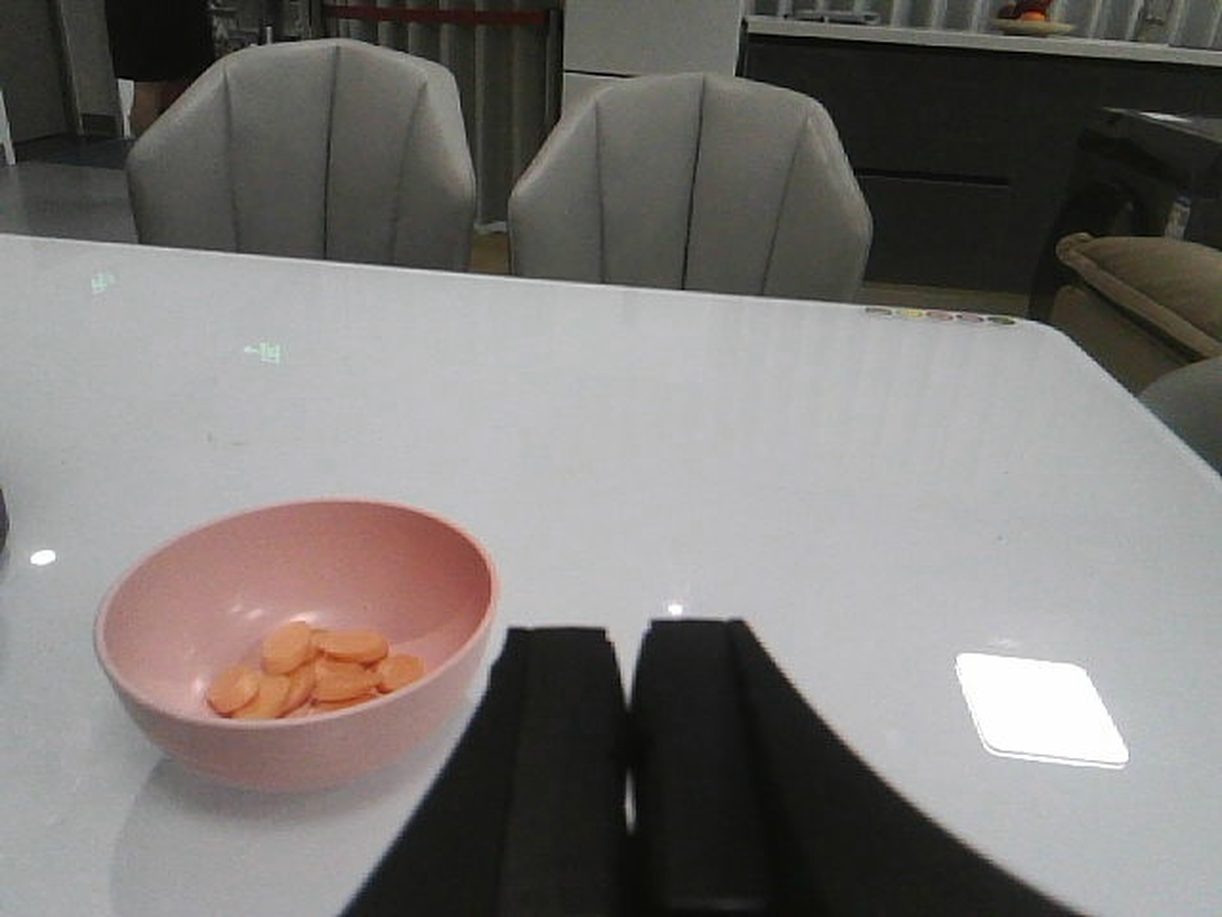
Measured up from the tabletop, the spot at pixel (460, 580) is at 4.0cm.
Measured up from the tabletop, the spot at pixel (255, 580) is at 3.1cm.
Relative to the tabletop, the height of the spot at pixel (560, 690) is 19.2cm.
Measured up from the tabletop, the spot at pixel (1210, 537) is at 0.0cm.
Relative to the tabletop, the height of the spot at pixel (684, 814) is 19.4cm.
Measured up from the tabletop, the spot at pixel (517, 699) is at 19.2cm.
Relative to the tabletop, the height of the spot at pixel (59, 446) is 0.0cm.
